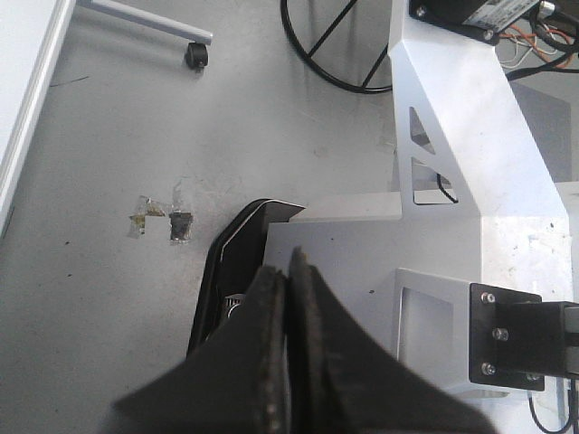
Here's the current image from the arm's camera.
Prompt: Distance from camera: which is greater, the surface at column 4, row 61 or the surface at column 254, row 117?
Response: surface at column 254, row 117

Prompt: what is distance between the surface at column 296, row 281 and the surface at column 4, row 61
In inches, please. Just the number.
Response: 13.3

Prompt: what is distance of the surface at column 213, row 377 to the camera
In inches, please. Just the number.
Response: 2.6

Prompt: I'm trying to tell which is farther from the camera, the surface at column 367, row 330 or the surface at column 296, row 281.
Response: surface at column 367, row 330

